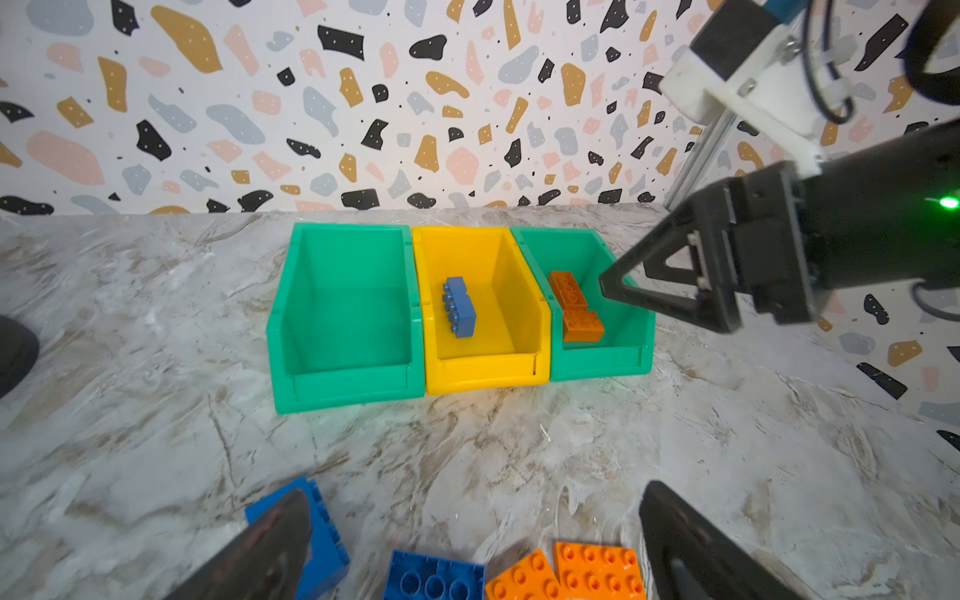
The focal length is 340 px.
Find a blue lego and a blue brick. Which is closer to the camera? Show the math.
Blue lego: at (460, 306), depth ≈ 37.0 cm
Blue brick: at (434, 576), depth ≈ 21.7 cm
Comparison: 21.7 < 37.0
Answer: blue brick
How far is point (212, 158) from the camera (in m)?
0.451
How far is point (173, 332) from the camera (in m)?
0.327
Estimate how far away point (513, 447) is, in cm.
30.6
